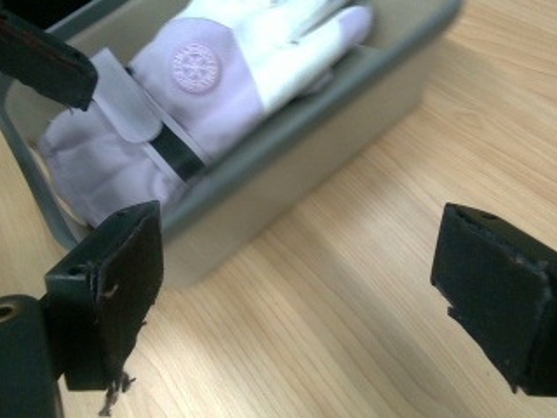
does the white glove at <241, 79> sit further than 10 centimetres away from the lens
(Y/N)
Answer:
Y
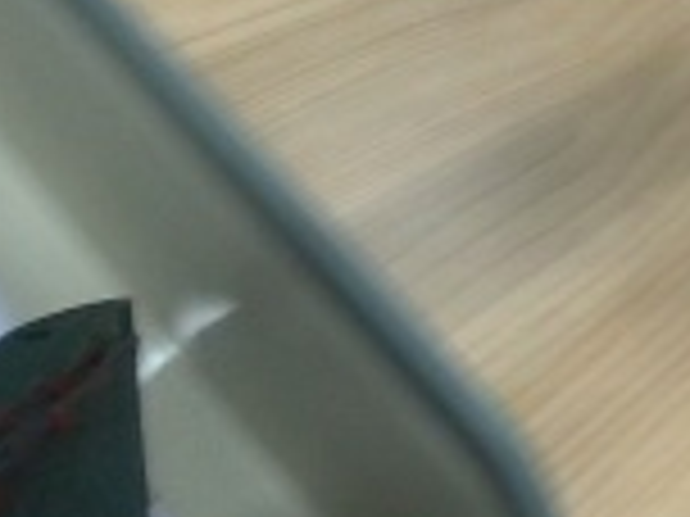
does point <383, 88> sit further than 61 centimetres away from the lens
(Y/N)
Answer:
N
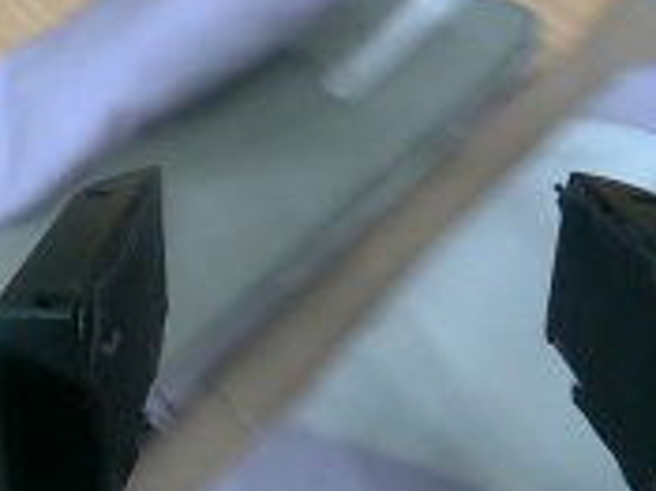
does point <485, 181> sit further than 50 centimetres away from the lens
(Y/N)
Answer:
N
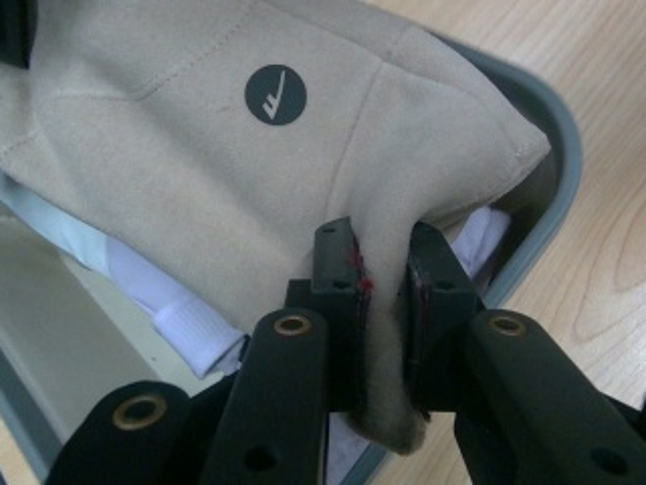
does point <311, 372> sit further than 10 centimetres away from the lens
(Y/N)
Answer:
N
